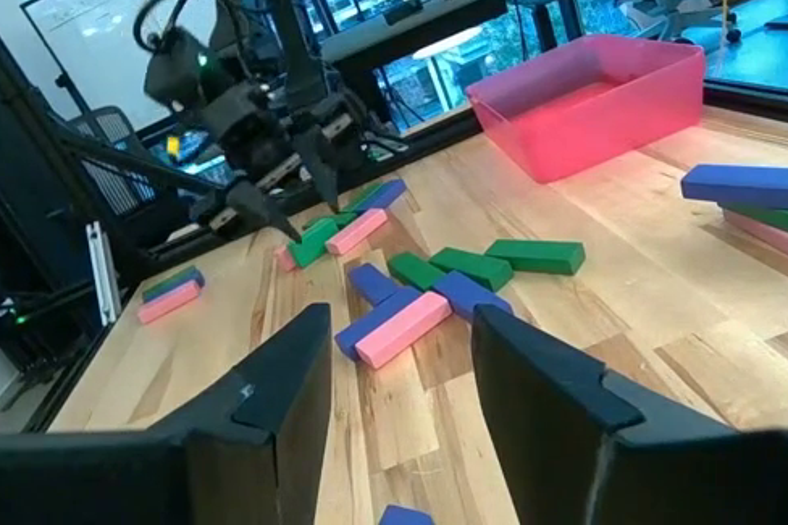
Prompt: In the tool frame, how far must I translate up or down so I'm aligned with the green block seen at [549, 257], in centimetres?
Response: down by 9.7 cm

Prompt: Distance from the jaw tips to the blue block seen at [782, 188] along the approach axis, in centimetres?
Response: 19.6 cm

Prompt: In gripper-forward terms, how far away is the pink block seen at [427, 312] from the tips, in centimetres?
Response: 24.8 cm

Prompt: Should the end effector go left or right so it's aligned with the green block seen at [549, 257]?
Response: right

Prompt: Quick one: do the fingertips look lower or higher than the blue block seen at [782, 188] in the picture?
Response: lower

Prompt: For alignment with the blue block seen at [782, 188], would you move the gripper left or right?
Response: right

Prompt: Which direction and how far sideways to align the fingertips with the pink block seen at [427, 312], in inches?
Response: right by 1.3 in

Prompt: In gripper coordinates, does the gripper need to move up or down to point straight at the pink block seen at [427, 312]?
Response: down

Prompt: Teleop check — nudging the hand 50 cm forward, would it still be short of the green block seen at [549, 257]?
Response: no

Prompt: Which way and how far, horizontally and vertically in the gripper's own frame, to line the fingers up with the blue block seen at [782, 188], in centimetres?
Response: right by 22.9 cm, down by 2.5 cm

